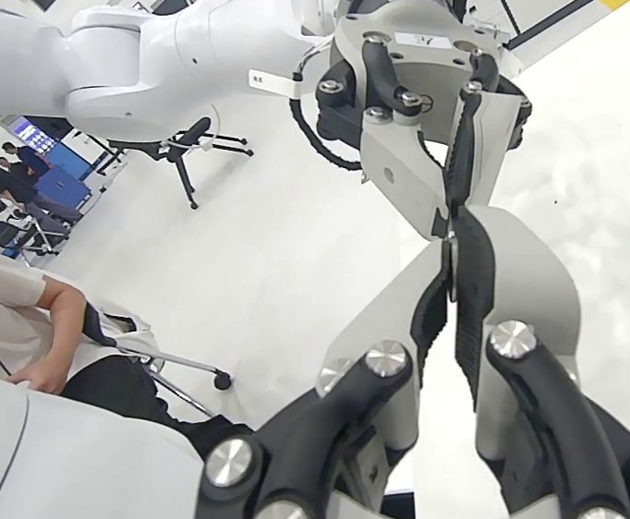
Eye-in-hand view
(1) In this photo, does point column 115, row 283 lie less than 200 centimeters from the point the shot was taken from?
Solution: No
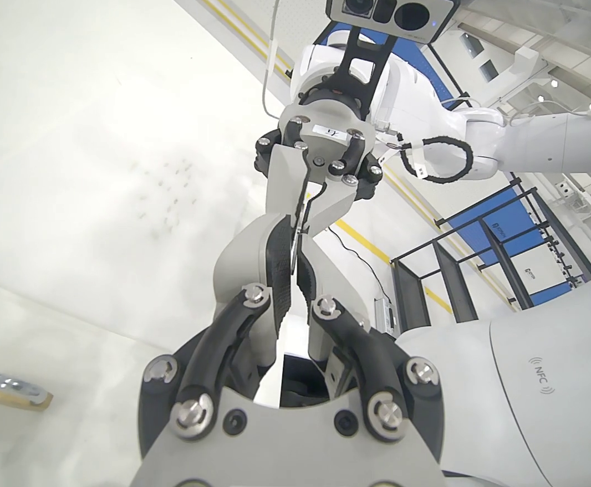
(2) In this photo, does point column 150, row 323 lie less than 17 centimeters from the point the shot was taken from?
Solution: No
